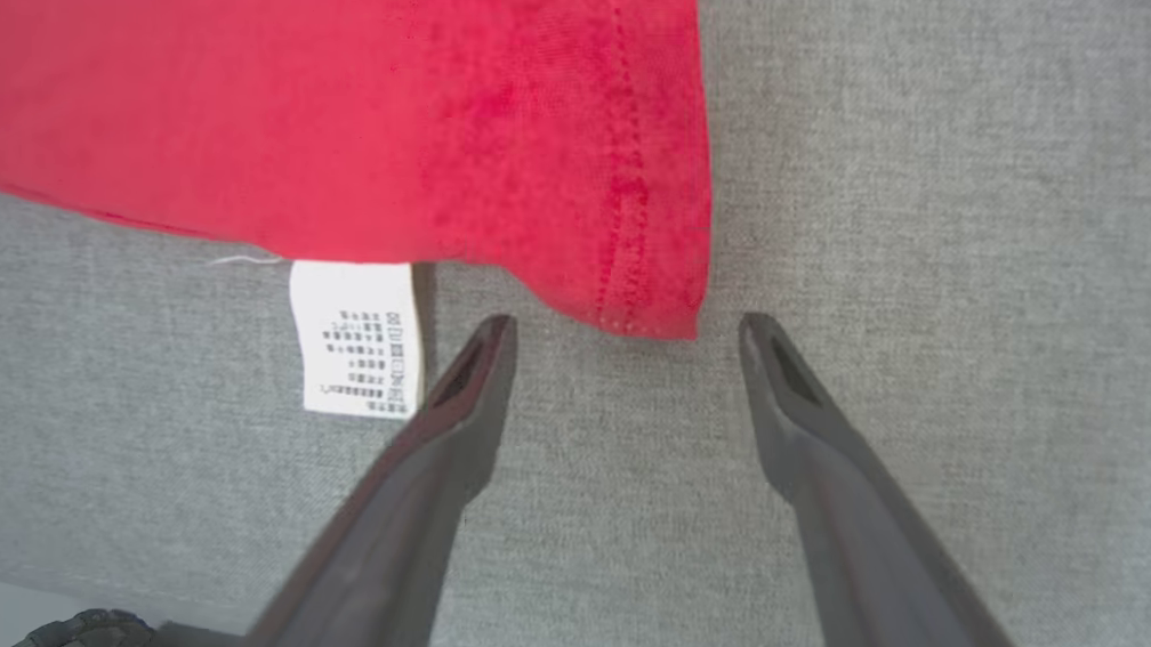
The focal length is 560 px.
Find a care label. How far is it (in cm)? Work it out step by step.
Position in the image: (356, 336)
Endpoints: (357, 416), (360, 265)
Size in pixels = √((360 - 357)² + (416 - 265)²) = 151 px
True size ≈ 3.1 cm
Depth = focal length · true size / size in pixels = 560 · 3.1 / 151 = 11.5 cm
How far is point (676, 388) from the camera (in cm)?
11.0
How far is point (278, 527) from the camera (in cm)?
12.3
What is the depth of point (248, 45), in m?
0.111
